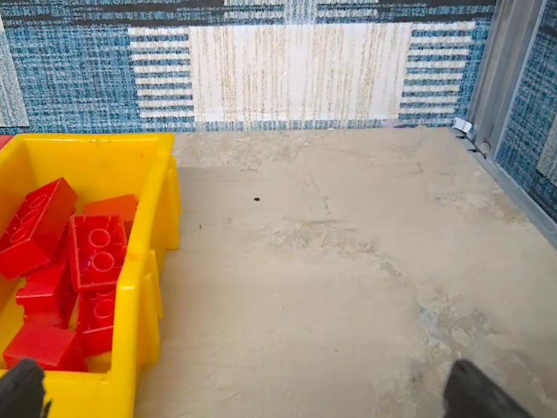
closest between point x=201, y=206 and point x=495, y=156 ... point x=201, y=206
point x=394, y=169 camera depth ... 41.8 cm
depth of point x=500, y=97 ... 48.5 cm
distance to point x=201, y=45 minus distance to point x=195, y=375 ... 21.1 cm
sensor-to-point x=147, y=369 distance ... 24.3 cm
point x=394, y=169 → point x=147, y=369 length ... 28.8 cm
